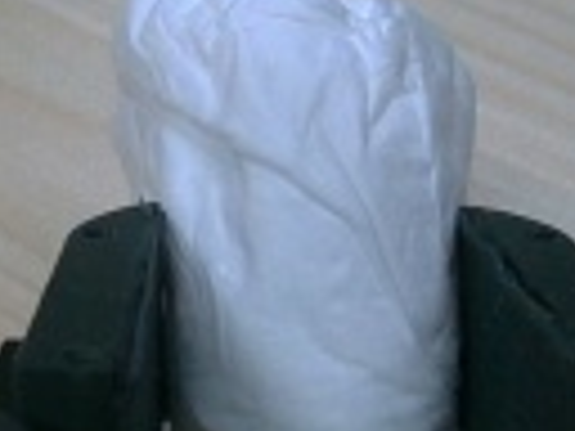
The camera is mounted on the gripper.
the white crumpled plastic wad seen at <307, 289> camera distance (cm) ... 9.4
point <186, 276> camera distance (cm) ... 9.7
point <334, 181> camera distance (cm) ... 9.5
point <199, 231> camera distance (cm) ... 9.7
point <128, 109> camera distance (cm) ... 11.4
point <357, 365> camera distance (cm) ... 9.3
